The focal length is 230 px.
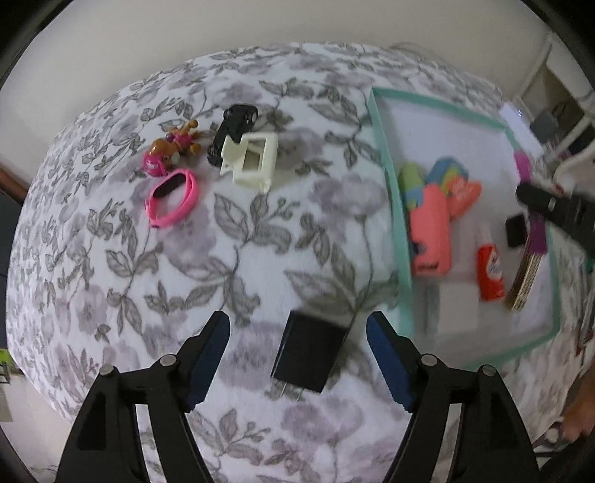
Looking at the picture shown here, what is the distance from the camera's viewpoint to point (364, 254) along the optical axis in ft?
0.599

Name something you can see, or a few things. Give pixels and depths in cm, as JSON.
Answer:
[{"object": "black charger", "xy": [311, 357], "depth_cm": 14.0}, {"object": "bedspread", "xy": [112, 260], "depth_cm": 19.6}]

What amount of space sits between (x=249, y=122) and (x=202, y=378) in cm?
21.6

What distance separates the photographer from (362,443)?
0.459 feet

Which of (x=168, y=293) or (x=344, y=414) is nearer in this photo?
(x=344, y=414)

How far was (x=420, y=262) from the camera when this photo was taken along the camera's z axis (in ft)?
0.500

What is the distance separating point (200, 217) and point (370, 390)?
21.3 cm

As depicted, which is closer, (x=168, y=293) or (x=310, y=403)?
(x=310, y=403)

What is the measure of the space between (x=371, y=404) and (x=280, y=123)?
288 mm

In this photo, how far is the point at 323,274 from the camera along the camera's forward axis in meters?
0.181

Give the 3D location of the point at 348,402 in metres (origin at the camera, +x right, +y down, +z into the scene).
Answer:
(0.041, 0.118, 0.152)

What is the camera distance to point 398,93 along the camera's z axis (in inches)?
7.82

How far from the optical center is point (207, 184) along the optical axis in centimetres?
20.9

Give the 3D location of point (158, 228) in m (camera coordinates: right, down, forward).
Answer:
(-0.139, -0.027, 0.200)

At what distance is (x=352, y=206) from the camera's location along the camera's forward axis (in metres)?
0.194

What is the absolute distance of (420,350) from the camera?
6.19 inches

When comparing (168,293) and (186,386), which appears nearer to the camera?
(186,386)

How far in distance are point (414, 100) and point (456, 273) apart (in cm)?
20.8
